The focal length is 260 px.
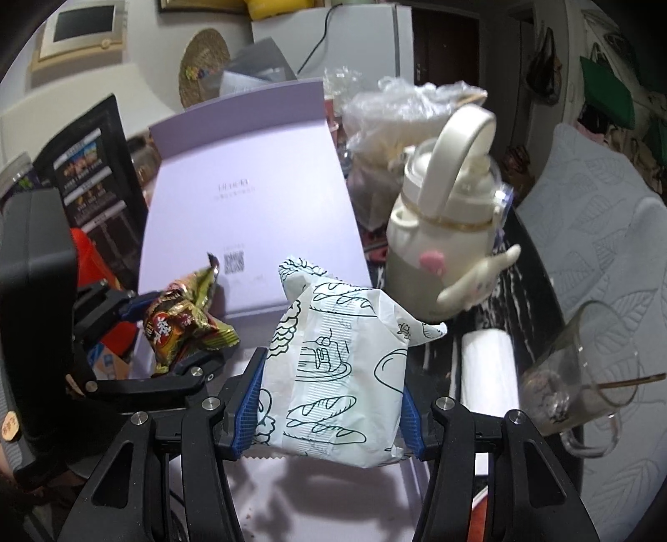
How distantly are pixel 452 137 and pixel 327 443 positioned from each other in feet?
0.531

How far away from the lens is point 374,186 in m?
0.303

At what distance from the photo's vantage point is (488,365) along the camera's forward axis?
18.1 cm

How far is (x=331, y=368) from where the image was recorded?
3.48 inches

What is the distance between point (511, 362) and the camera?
178 mm

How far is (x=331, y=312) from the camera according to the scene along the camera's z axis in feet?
0.311

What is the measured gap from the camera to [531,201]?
1.798ft

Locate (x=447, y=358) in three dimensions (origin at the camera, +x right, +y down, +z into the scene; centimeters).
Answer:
(11.4, 7.0, 21.9)

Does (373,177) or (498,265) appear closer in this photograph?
(498,265)

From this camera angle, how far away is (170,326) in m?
0.130

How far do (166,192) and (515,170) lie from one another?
2317 mm

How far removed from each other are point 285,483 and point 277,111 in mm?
373

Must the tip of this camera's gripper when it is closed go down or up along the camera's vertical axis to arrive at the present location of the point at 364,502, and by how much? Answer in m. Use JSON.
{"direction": "down", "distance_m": 0.127}

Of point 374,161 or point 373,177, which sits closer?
point 374,161

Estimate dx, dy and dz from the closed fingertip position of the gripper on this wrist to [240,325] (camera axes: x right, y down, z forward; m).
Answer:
(-0.077, -0.001, 0.082)

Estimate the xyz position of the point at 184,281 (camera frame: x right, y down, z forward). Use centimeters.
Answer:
(-9.9, -0.2, 15.7)

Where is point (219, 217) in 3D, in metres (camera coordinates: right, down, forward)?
(-0.105, -0.065, 0.227)

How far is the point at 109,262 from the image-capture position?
0.808ft

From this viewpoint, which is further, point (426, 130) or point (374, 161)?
point (374, 161)

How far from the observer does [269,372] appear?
93 millimetres

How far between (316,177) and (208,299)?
0.509 ft

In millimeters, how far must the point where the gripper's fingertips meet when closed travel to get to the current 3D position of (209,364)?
73

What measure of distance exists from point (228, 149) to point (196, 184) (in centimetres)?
5.7

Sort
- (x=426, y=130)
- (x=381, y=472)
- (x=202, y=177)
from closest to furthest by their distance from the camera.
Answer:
(x=381, y=472) → (x=426, y=130) → (x=202, y=177)

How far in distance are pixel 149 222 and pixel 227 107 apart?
0.529 feet

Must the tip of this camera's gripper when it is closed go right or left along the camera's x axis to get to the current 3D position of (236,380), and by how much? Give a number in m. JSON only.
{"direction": "left", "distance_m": 0.037}

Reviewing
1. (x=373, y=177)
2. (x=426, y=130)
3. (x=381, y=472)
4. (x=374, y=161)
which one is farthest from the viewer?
(x=373, y=177)
